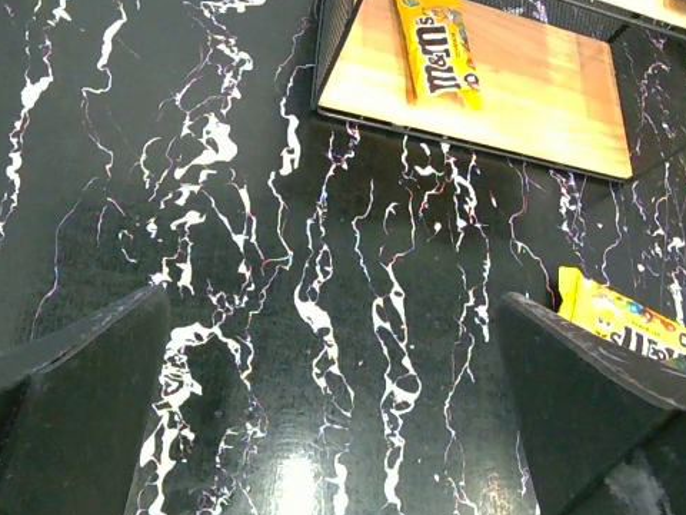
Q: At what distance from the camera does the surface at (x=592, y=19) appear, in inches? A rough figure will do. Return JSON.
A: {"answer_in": 22}
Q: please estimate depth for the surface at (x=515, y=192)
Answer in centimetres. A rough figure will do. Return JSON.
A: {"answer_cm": 46}
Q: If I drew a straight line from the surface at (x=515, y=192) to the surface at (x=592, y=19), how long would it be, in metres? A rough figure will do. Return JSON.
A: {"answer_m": 0.24}
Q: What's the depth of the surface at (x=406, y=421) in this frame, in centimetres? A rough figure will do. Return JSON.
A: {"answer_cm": 37}
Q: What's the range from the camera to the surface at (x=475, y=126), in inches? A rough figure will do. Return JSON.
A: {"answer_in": 18}
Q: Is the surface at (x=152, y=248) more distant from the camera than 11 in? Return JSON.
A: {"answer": true}
